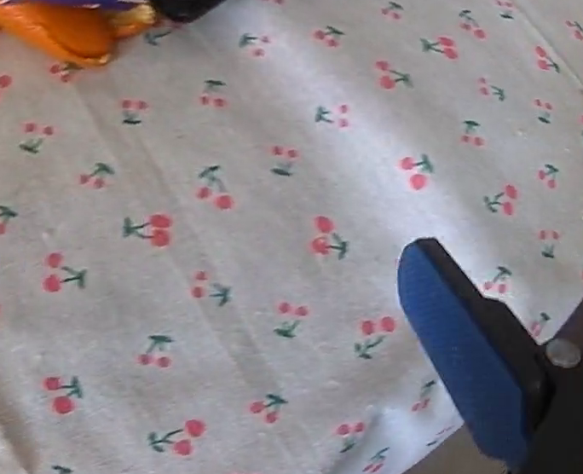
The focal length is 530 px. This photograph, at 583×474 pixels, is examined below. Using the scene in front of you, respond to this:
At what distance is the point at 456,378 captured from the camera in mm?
93

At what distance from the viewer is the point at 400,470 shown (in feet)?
0.709

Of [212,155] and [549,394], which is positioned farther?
[212,155]

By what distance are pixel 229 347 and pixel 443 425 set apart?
98 millimetres

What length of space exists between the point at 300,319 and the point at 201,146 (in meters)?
0.075

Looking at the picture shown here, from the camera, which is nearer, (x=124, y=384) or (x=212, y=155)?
(x=124, y=384)

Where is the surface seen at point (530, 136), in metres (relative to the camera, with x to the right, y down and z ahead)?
(0.111, -0.038, 0.220)

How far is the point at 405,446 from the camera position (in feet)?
0.665

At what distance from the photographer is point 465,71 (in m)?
0.223

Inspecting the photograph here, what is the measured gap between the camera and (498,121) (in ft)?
0.716

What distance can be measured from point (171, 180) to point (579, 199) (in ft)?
0.593

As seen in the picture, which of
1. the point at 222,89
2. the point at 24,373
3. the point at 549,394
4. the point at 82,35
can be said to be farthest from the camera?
the point at 222,89

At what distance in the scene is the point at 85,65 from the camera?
18.6 centimetres

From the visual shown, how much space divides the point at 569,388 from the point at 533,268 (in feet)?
0.455

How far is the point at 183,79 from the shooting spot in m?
0.200

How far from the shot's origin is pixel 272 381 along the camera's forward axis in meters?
0.181

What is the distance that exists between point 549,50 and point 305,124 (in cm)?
14.5

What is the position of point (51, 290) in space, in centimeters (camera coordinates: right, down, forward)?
(-8.0, 2.1, 16.7)

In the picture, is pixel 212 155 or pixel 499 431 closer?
pixel 499 431

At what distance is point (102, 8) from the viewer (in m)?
0.182

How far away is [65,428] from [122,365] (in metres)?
0.030

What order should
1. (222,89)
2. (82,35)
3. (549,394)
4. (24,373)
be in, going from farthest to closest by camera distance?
(222,89), (82,35), (24,373), (549,394)

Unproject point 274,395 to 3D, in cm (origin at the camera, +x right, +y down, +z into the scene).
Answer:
(-0.4, 5.6, 18.0)
